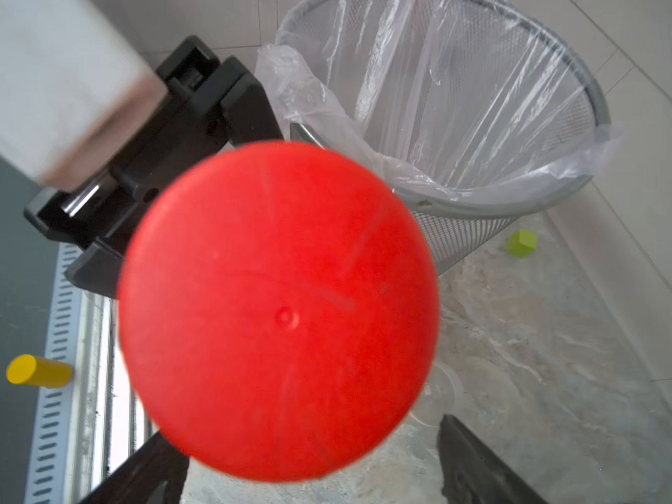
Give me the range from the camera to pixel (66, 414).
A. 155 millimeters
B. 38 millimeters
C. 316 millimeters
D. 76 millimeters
C.
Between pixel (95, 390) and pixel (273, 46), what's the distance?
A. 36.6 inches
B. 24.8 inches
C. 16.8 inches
C.
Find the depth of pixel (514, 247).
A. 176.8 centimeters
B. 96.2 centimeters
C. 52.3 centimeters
C.
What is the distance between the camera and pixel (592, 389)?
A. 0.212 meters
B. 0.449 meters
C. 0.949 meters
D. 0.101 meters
B.
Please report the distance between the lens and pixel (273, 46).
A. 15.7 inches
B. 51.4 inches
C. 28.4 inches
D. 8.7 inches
D.
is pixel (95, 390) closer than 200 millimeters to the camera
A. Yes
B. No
B.
